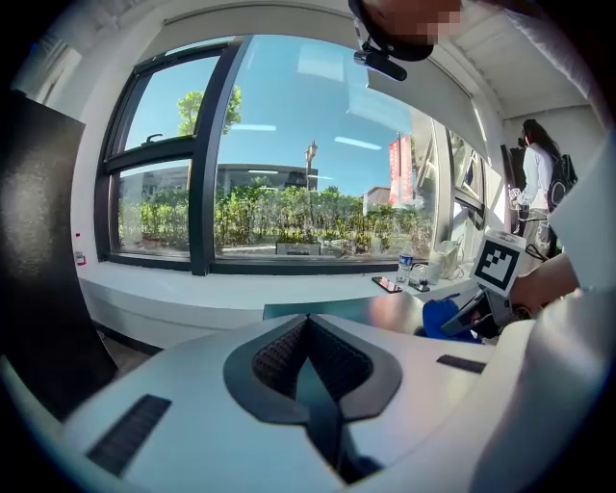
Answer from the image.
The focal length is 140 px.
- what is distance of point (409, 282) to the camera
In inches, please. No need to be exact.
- approx. 27in
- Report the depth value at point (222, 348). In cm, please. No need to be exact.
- approx. 6cm
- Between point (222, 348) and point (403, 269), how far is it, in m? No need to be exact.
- approx. 0.77m
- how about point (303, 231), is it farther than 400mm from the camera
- yes
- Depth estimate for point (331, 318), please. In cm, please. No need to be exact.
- approx. 10cm
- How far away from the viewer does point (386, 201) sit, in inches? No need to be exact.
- approx. 35in
